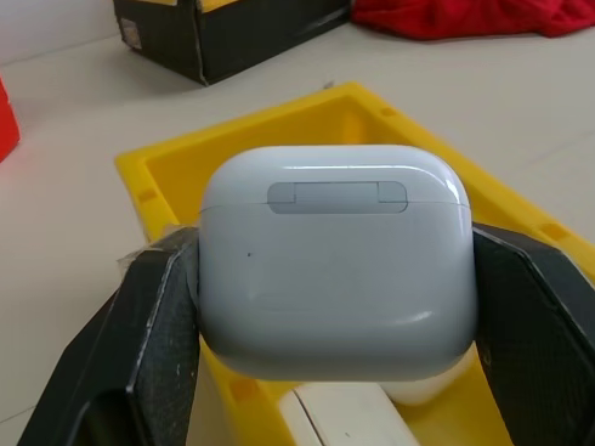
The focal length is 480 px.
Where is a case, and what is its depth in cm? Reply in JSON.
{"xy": [334, 259], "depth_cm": 8.4}
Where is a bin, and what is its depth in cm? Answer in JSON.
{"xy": [171, 173], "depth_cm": 23.1}
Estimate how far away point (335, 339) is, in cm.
8.2
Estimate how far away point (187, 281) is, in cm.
8.5
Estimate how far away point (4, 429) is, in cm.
20.8
